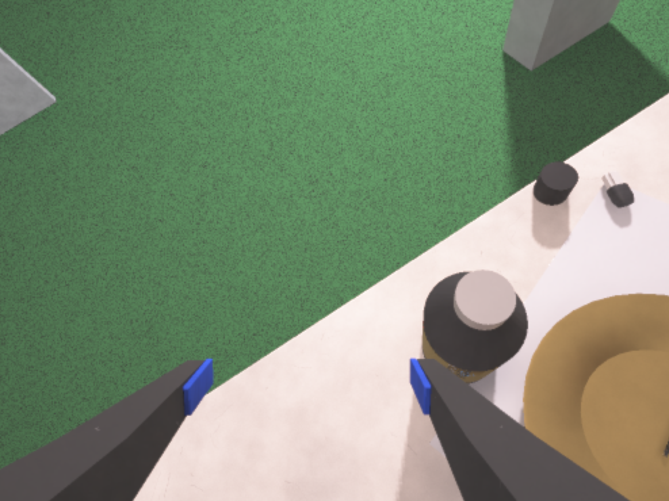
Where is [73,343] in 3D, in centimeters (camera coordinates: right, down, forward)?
(-85.0, 30.2, 123.5)

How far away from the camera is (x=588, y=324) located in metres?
0.308

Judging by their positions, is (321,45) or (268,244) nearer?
(268,244)

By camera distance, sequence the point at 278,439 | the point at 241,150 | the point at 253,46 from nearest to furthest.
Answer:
the point at 278,439 → the point at 241,150 → the point at 253,46

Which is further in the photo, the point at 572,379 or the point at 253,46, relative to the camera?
the point at 253,46

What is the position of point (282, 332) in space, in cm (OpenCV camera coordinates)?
(-15.2, 23.9, 111.0)

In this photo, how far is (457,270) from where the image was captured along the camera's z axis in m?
0.362

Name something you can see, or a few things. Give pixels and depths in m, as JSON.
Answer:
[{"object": "bottle", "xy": [478, 310], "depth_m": 0.198}, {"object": "plate", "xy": [612, 394], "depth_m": 0.293}, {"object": "cylinder", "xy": [555, 183], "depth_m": 0.348}, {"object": "plug", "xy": [618, 190], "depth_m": 0.348}]

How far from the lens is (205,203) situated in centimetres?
136.2

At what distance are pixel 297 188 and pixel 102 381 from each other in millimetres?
858

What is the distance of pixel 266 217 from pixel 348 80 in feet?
2.096

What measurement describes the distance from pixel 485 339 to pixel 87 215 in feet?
5.320

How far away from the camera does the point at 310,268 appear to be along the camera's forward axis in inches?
46.28

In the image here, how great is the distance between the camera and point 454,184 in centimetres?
119.5

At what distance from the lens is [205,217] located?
1338 mm

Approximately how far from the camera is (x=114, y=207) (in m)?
1.442

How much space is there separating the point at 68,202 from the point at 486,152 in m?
1.571

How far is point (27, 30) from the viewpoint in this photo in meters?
2.113
